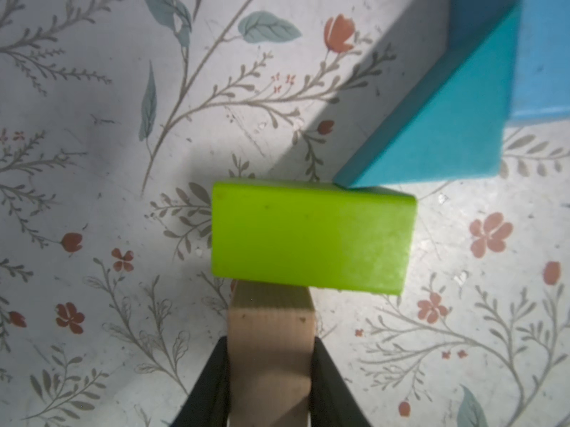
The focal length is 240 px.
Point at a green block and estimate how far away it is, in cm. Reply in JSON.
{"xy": [295, 233], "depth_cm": 7.0}
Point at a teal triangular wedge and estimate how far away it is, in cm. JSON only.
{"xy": [438, 140], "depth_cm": 6.5}
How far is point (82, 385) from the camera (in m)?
0.13
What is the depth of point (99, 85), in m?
0.10
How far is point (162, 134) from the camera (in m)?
0.10
